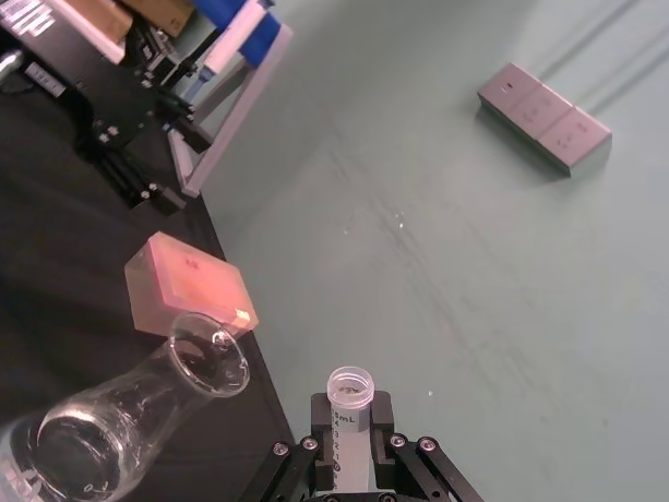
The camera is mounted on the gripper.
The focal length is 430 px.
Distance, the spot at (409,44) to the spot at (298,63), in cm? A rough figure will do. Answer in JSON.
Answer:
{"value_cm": 34}
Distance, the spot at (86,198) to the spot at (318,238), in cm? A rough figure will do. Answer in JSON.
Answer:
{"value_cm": 57}
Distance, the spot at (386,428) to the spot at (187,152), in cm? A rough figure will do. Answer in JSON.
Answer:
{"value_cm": 64}
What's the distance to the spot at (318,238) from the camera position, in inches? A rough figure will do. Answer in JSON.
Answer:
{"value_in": 38}
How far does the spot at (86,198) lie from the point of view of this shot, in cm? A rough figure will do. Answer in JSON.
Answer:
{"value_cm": 44}
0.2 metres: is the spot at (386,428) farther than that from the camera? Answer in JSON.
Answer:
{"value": false}
